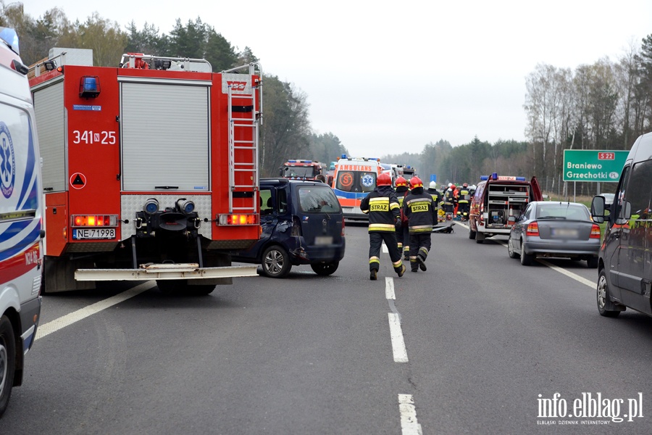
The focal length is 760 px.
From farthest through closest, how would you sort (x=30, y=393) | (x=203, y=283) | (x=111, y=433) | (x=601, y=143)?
(x=601, y=143)
(x=203, y=283)
(x=30, y=393)
(x=111, y=433)

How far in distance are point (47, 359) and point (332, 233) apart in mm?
7585

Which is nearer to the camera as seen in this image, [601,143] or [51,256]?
[51,256]

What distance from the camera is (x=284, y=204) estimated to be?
1405 cm

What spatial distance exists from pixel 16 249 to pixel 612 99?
7627cm

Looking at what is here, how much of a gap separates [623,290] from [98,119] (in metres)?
7.03

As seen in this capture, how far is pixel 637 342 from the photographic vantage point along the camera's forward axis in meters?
8.49

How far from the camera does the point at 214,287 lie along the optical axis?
11.8 meters

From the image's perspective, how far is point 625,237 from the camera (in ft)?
29.6

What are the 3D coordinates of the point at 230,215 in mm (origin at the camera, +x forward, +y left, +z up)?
(10742, 1343, 26)

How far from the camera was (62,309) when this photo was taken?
33.2 feet

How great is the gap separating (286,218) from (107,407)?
843cm

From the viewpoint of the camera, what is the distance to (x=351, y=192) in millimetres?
32281

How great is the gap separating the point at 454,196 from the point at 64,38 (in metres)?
53.3

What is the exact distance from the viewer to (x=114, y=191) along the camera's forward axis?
10.3 metres

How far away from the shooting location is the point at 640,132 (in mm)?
69250

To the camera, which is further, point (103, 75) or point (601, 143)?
point (601, 143)

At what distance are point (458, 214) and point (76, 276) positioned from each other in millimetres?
32946

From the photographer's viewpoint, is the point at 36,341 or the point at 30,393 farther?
the point at 36,341

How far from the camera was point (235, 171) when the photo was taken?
10.7 meters

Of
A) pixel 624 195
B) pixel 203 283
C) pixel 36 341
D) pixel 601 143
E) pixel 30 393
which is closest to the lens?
pixel 30 393

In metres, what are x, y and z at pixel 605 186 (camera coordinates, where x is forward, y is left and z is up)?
(77.31, -28.33, 3.12)

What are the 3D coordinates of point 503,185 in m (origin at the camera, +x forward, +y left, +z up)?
(25.17, -5.87, 1.04)
